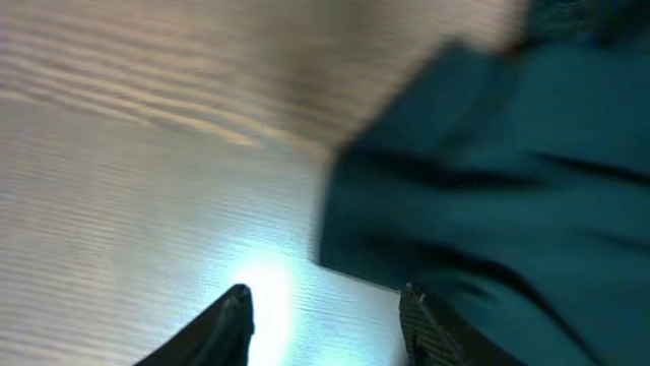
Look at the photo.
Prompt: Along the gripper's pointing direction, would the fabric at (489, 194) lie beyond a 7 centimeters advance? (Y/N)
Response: Y

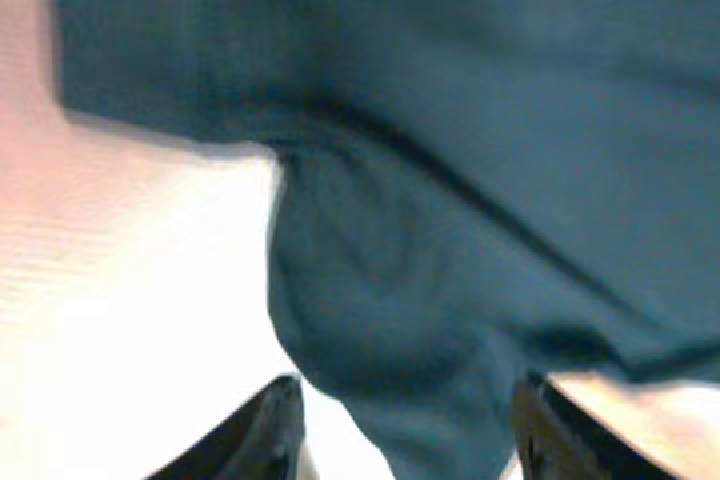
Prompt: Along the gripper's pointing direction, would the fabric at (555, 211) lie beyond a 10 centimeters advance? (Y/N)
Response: Y

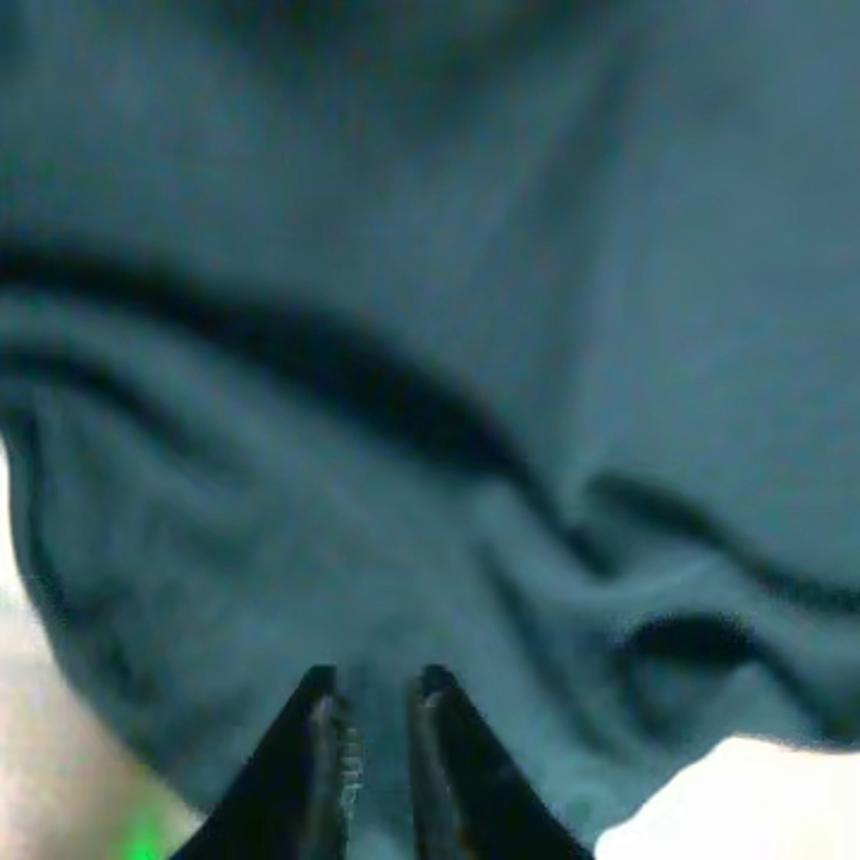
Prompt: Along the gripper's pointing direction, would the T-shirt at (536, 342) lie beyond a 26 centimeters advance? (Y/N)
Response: N

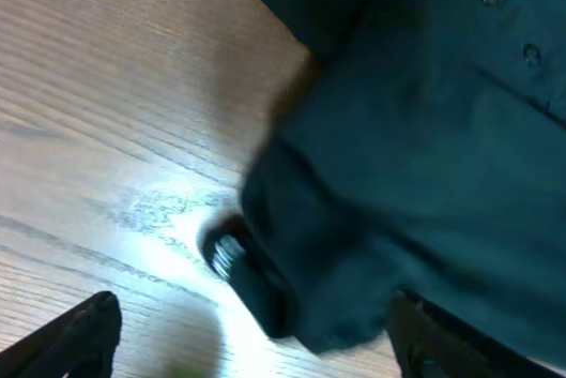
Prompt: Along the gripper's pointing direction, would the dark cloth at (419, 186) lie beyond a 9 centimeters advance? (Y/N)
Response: Y

